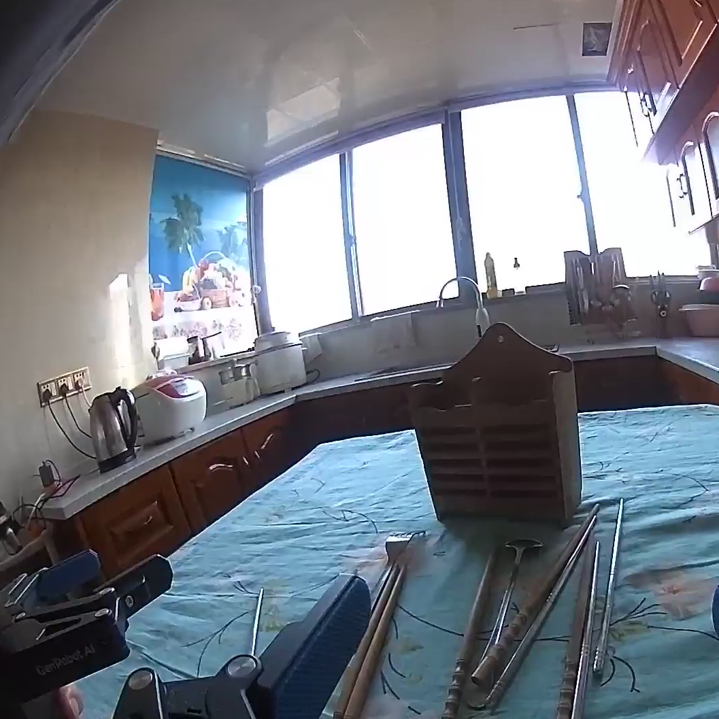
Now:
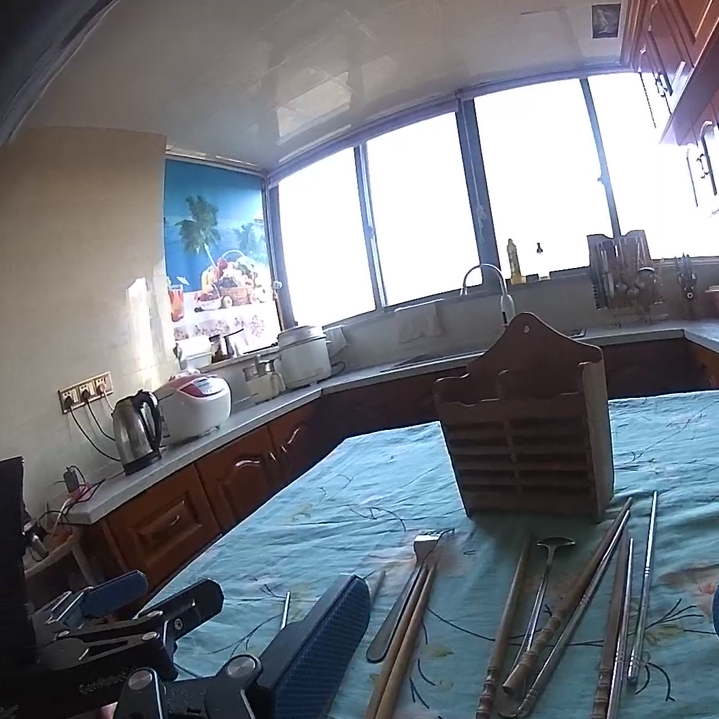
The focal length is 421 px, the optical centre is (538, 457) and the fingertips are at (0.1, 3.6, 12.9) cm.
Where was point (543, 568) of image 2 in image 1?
[511, 568]
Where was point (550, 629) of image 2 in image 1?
[517, 625]
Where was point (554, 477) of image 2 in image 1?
[522, 482]
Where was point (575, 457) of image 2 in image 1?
[543, 463]
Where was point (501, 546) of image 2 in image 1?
[470, 548]
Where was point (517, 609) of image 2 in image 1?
[485, 606]
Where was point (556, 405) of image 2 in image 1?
[527, 412]
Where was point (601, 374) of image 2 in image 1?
[571, 384]
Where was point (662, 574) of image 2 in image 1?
[627, 575]
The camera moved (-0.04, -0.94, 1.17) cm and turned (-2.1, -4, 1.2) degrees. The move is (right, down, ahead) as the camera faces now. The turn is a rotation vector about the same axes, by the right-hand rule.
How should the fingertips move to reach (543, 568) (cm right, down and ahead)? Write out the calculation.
In image 1: (511, 568)
Lens distortion: small
Without the rotation = (511, 568) rotated by (2.1, 4, -1.2) degrees = (543, 552)
Parallax in y = 552 − 568 = -16 px
Pixels from centre = 552 − 457 = 95 px
Depth = (focal length × move down − pixels from centre × move ahead) / parallax = (421 × (-0.94) − 95 × 1.17) / (-16) = (-395.74 − 111.15) / (-16) = -506.89 / (-16) = 31.7 cm
Right of the camera ≈ 0.3 cm
Down from the camera ≈ 8.6 cm
From the fingertips = (right, down, depth) − fingertips = (0.3, 8.6, 31.7) − (0.1, 3.6, 12.9) = (0.2, 5.0, 18.8) cm
Between the fingers? no
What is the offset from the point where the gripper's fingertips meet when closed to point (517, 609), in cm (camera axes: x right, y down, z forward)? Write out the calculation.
In image 1: (485, 606)
Lens distortion: small
Without the rotation = (485, 606) rotated by (2.1, 4, -1.2) degrees = (518, 589)
Parallax in y = 589 − 609 = -20 px
Pixels from centre = 589 − 457 = 132 px
Depth = (focal length × move down − pixels from centre × move ahead) / parallax = (421 × (-0.94) − 132 × 1.17) / (-20) = (-395.74 − 154.44) / (-20) = -550.18 / (-20) = 27.5 cm
Right of the camera ≈ -1.5 cm
Down from the camera ≈ 10.5 cm
From the fingertips = (right, down, depth) − fingertips = (-1.5, 10.5, 27.5) − (0.1, 3.6, 12.9) = (-1.6, 6.9, 14.6) cm
Between the fingers? no
